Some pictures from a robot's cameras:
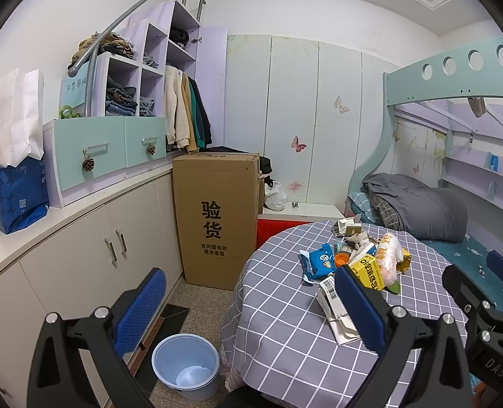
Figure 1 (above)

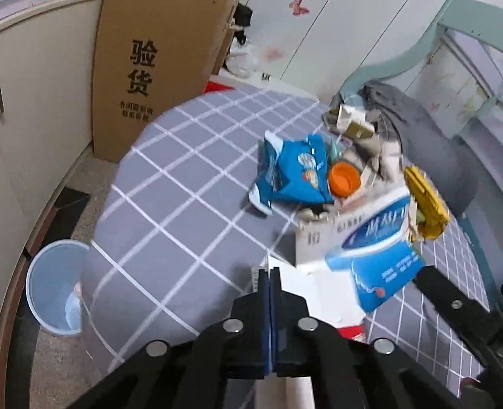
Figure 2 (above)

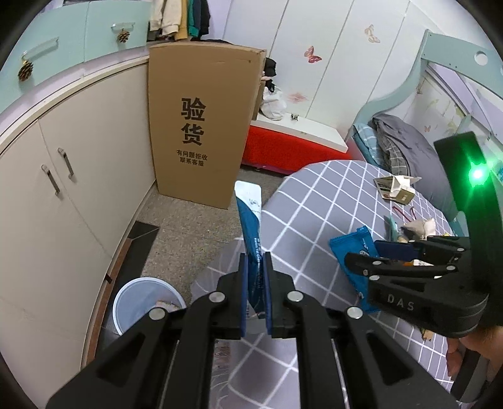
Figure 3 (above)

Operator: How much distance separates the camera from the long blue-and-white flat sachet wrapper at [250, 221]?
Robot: 130 mm
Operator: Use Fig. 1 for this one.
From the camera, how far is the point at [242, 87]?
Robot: 1477 mm
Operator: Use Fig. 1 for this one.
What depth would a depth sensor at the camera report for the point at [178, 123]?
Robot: 1046 mm
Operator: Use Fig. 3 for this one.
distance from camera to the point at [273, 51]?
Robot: 966 mm
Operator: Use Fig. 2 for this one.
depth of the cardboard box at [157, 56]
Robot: 690 mm
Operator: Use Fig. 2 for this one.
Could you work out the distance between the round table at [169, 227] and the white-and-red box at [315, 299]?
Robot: 108 mm
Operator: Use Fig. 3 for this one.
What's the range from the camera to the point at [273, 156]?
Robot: 1224 mm
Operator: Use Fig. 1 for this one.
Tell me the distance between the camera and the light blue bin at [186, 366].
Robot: 615 mm
